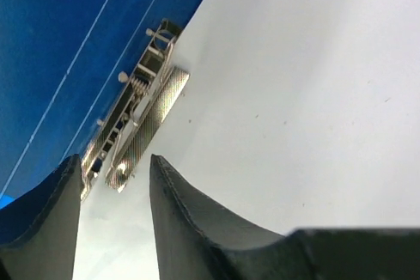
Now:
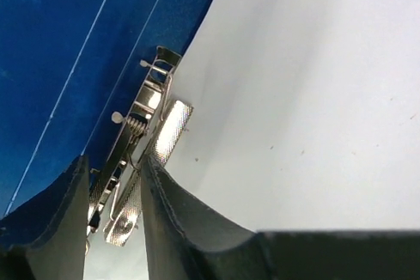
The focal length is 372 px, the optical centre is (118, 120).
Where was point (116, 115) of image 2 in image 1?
[122, 75]
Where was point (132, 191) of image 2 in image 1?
[133, 145]
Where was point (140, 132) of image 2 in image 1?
[141, 92]
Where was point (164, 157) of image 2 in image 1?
[162, 117]
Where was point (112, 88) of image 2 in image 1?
[122, 52]
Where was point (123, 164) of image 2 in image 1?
[125, 119]
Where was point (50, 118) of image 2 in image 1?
[67, 74]
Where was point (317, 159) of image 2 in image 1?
[297, 131]
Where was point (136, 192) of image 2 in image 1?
[137, 146]
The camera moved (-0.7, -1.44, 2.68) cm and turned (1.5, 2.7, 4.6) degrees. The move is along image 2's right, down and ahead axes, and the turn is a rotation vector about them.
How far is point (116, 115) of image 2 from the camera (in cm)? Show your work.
In image 1: (122, 75)
Lens distortion: small
Without the rotation = (122, 75) rotated by (-1.5, -2.7, -4.6) degrees = (101, 85)
Shift in y = 85 − 115 = -30 px
Pixels from centre = 85 − 120 = -35 px
Depth = (focal length × move down − pixels from centre × move ahead) / shift = (372 × (-1.44) − (-35) × 2.68) / (-30) = (-535.68 − (-93.8)) / (-30) = -441.88 / (-30) = 14.7 cm
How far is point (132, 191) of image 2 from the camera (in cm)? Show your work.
In image 1: (133, 145)
Lens distortion: small
Without the rotation = (133, 145) rotated by (-1.5, -2.7, -4.6) degrees = (118, 154)
Shift in y = 154 − 191 = -37 px
Pixels from centre = 154 − 120 = 34 px
Depth = (focal length × move down − pixels from centre × move ahead) / shift = (372 × (-1.44) − 34 × 2.68) / (-37) = (-535.68 − 91.12) / (-37) = -626.8 / (-37) = 16.9 cm
